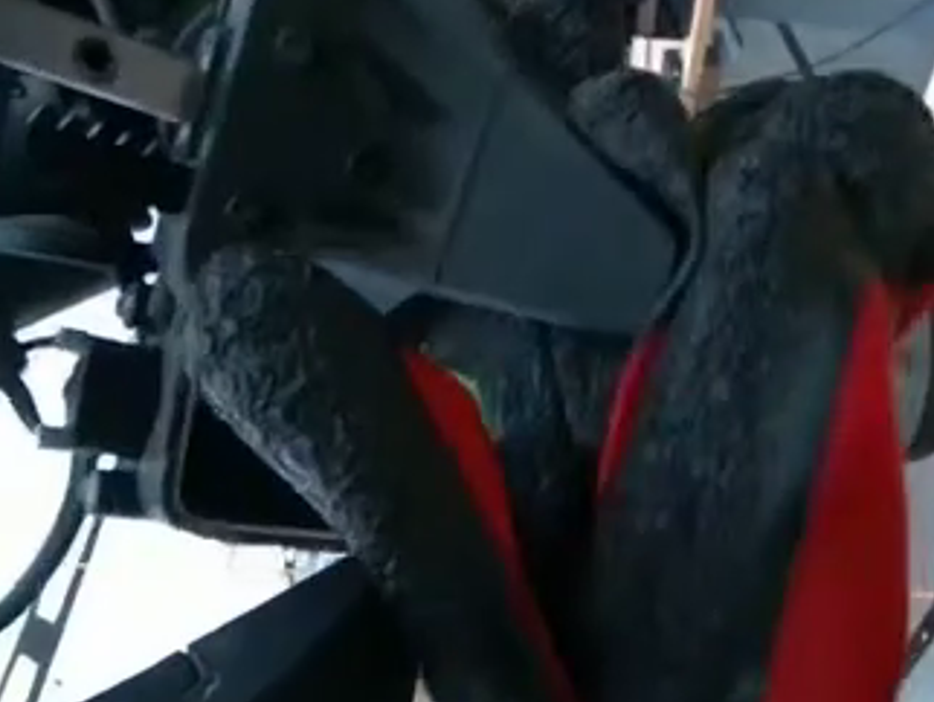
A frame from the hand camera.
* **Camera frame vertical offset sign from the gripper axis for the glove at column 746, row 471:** up
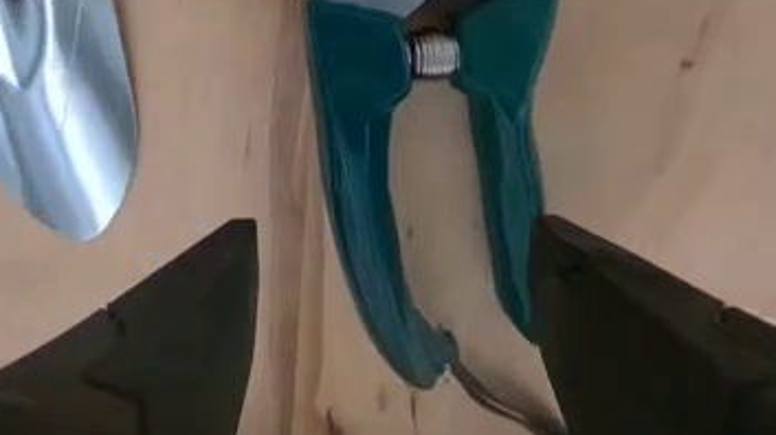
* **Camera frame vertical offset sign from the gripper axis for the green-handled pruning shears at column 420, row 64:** up
